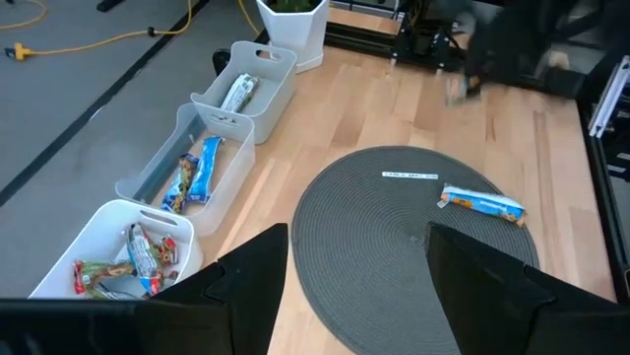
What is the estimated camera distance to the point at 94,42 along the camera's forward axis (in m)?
2.15

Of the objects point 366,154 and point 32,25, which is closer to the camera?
point 366,154

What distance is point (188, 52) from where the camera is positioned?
2.13 m

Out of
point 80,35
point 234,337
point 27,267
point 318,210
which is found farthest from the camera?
point 80,35

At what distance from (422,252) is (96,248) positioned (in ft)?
1.50

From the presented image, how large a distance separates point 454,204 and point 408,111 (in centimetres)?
22.7

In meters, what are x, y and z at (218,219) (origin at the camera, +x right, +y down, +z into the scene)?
(-0.153, 0.060, 0.488)

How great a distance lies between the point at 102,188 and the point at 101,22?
1.54 m

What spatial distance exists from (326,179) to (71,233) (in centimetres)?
136.4

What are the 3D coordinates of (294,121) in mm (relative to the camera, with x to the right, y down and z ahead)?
(-46, -116, 634)

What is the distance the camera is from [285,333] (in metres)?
0.41

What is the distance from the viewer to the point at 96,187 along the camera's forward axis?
4.906 ft

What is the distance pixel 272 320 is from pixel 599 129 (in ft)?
2.71

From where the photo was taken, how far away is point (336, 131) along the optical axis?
62.2 cm

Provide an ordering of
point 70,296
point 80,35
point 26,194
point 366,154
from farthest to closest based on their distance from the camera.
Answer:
1. point 80,35
2. point 26,194
3. point 366,154
4. point 70,296

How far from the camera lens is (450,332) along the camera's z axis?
1.373 feet

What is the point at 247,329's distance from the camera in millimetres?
71

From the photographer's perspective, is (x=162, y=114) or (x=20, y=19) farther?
(x=20, y=19)

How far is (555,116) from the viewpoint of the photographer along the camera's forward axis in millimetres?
673

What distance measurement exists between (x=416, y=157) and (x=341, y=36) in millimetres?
392

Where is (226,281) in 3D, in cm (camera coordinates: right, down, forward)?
(-1.9, 2.1, 6.6)

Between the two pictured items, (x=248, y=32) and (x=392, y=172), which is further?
(x=248, y=32)

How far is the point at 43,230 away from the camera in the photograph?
4.467ft
